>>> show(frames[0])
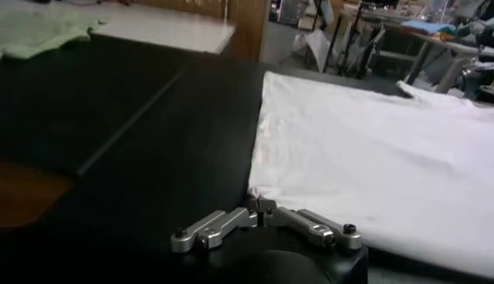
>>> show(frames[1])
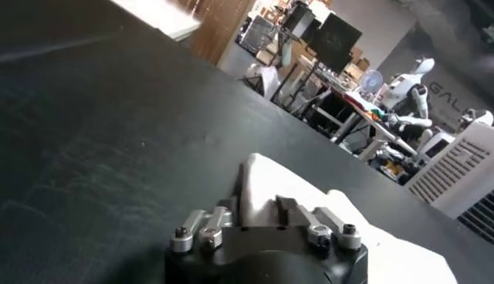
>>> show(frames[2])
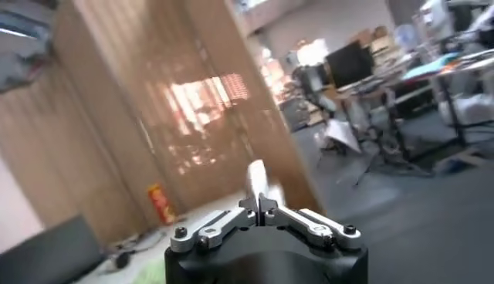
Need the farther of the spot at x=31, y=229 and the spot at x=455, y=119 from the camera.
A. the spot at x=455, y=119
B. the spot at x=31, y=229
A
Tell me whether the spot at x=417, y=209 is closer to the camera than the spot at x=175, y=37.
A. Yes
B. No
A
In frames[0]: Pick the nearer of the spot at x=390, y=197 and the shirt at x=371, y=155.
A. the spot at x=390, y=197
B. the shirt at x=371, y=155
A
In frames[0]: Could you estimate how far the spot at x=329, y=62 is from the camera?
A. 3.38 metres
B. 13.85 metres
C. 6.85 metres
A
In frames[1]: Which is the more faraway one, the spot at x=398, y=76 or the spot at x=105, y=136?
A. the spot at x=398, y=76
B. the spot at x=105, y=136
A
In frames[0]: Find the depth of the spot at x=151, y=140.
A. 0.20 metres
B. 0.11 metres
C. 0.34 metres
C
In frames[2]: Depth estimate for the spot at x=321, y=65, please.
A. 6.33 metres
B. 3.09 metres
B
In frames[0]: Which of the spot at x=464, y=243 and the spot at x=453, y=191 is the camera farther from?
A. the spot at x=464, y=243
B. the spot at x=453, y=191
B
